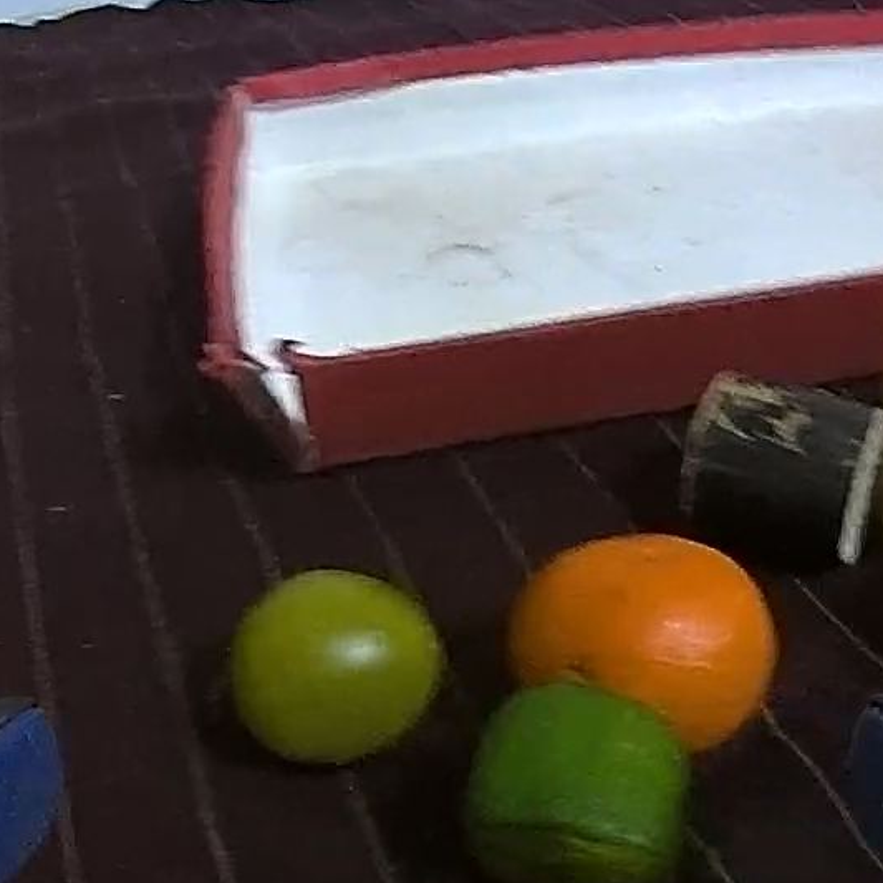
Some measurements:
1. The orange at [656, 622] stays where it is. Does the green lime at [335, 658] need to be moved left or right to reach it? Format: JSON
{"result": "right"}
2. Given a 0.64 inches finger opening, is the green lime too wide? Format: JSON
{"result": true}
